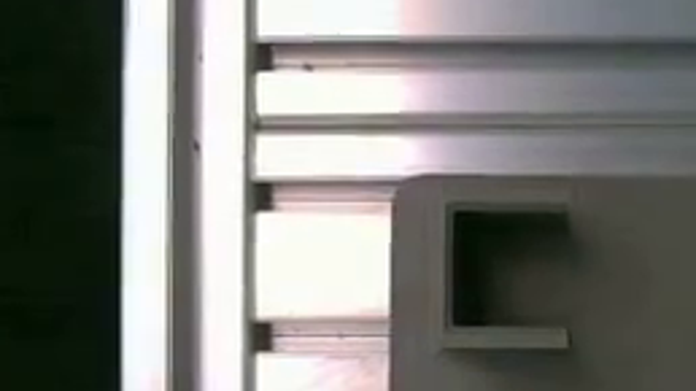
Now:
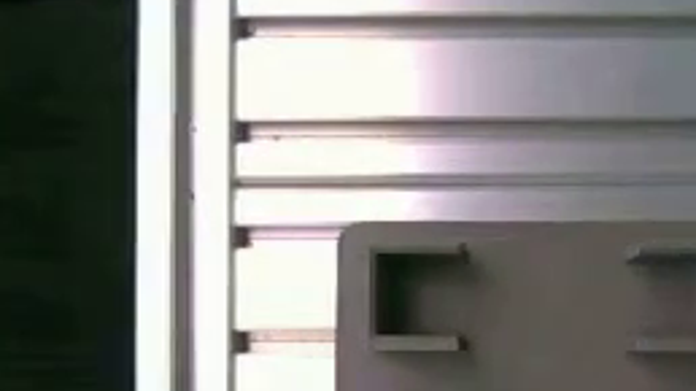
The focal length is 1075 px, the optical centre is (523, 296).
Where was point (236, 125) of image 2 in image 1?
[254, 48]
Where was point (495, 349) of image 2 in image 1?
[604, 345]
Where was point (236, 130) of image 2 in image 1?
[254, 55]
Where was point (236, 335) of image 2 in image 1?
[254, 327]
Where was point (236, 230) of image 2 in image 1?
[254, 187]
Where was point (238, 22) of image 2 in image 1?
out of view
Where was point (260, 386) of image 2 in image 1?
out of view
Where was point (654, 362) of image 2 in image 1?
out of view
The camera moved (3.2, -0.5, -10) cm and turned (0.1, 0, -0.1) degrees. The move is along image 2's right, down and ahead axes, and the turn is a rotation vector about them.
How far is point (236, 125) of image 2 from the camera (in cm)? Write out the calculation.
Same point in image 1: (254, 48)
Lens distortion: small
Without the rotation = (254, 48) rotated by (-0.1, 0, 0.1) degrees = (255, 50)
Parallax in y = 50 − 125 = -75 px
Pixels from centre = 50 − 296 = -246 px
Depth = (focal length × move down − pixels from centre × move ahead) ÷ parallax = (1075 × (-0.5) − (-246) × (-10)) ÷ (-75) = (-537.5 − 2460) ÷ (-75) = -2997.5 ÷ (-75) = 40.0 cm
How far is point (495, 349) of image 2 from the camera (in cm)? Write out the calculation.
Same point in image 1: (604, 345)
Lens distortion: small
Without the rotation = (604, 345) rotated by (-0.1, 0, 0.1) degrees = (604, 347)
Parallax in x = 604 − 495 = 109 px
Pixels from centre = 604 − 523 = 81 px
Depth = (focal length × move right − pixels from centre × move ahead) ÷ parallax = (1075 × 3.2 − 81 × (-10)) ÷ 109 = (3440 − (-810)) ÷ 109 = 4250 ÷ 109 = 39.0 cm
